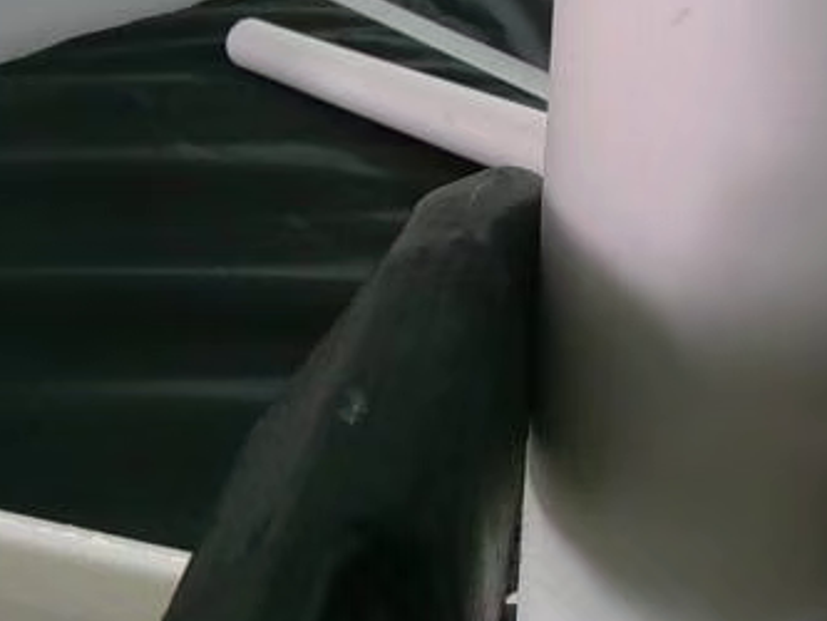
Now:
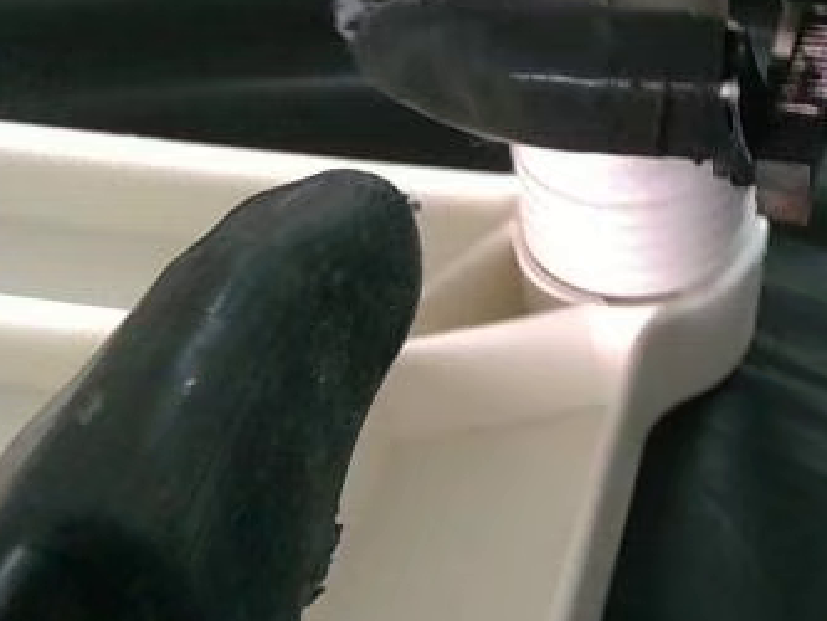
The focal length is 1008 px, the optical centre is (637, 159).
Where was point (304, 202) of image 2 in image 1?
on the gripper
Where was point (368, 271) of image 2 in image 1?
on the gripper
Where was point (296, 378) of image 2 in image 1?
on the gripper
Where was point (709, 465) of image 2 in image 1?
out of view
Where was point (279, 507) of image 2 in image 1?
on the gripper
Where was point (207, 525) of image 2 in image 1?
on the gripper
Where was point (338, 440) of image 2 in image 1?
on the gripper
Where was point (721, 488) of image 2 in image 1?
out of view
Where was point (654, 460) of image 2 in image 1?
out of view
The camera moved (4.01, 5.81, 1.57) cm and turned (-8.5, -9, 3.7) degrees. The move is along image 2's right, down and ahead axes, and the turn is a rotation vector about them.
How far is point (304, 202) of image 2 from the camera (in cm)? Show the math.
Match in image 1: it moves with the camera, so can't triangulate
Estimated depth ≈ 8.3 cm
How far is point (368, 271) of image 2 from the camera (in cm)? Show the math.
Match in image 1: it moves with the camera, so can't triangulate
Estimated depth ≈ 8.4 cm
